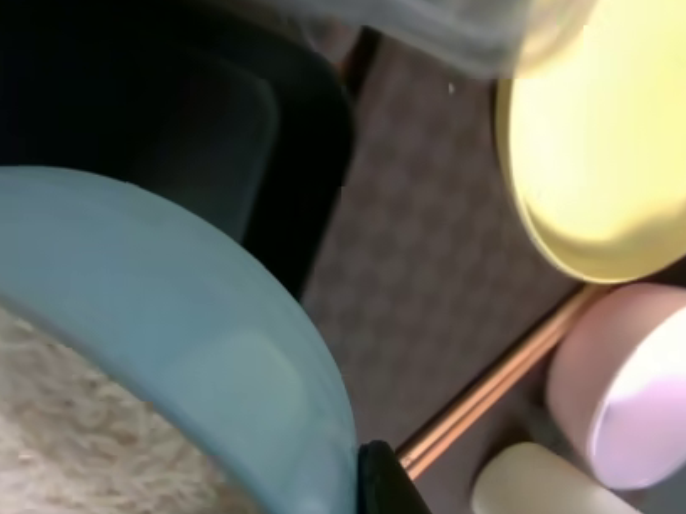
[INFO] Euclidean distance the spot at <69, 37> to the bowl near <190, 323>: 129 millimeters
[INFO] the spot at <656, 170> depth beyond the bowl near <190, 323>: 214 millimeters
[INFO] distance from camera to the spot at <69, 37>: 158 millimeters
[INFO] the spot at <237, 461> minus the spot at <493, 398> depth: -233 millimeters
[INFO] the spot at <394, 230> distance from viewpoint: 231 millimeters
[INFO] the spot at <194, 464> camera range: 105 millimeters
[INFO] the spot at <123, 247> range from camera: 72 millimeters
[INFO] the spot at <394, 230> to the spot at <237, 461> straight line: 180 millimeters
